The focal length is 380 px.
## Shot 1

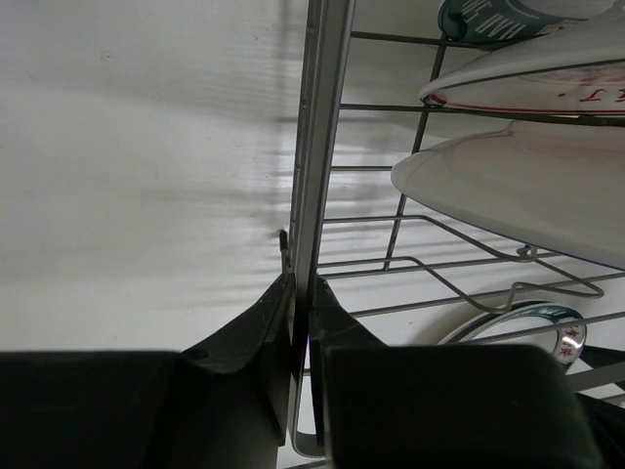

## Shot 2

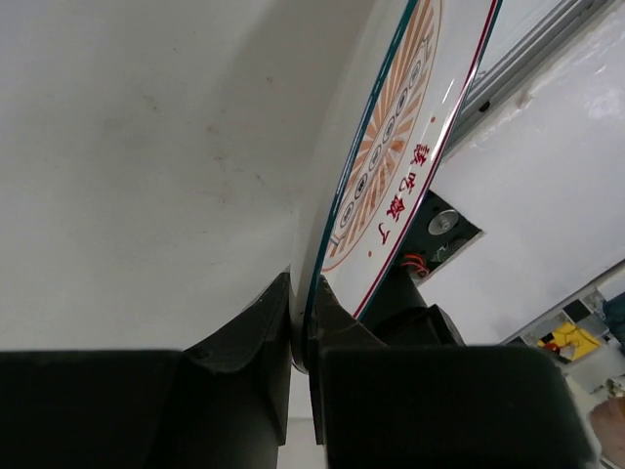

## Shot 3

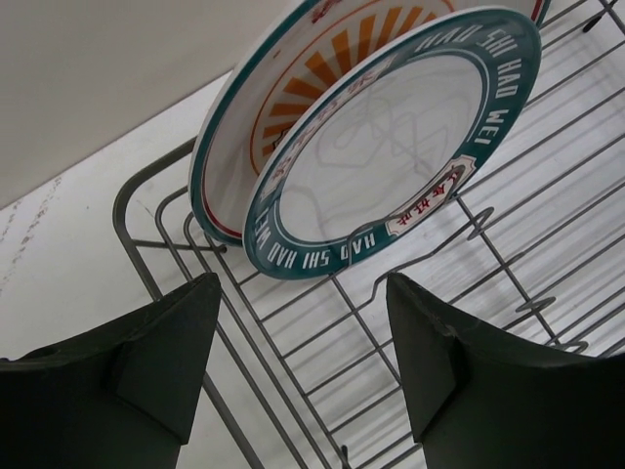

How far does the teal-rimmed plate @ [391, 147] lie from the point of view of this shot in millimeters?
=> 212 millimeters.
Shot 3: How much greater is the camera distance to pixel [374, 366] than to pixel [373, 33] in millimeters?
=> 139 millimeters.
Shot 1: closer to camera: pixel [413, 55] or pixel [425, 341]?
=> Pixel [413, 55].
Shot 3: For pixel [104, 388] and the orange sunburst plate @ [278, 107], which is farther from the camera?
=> The orange sunburst plate @ [278, 107].
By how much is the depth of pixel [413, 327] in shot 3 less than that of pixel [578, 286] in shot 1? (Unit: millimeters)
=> 246 millimeters.
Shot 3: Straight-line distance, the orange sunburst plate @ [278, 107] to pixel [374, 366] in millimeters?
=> 208 millimeters.
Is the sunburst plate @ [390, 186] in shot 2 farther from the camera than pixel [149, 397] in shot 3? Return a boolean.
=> True
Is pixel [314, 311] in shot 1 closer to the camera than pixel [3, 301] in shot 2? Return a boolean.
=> True
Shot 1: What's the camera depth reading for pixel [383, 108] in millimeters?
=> 196 millimeters.
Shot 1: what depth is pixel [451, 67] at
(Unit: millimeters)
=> 189 millimeters.
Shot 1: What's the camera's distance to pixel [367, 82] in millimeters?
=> 185 millimeters.
